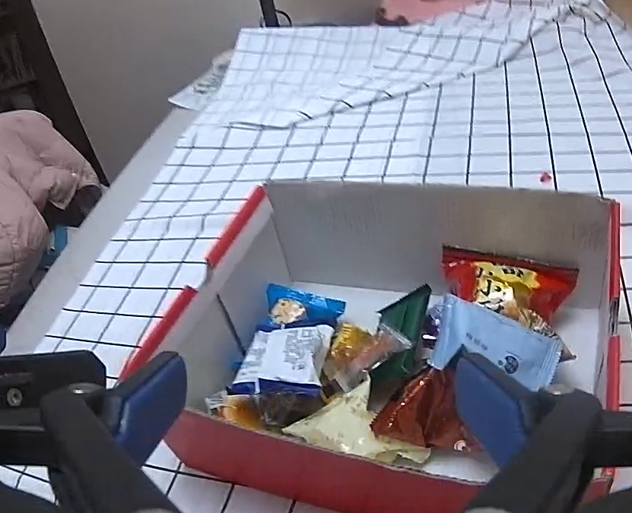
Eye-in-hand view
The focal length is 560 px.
depth reading for point column 7, row 311: 105.5 cm
point column 241, row 491/point column 152, row 158 farther from lens: point column 152, row 158
dist point column 317, row 49 to point column 152, row 158: 34.1 cm
point column 144, row 241 observed depth: 64.0 cm
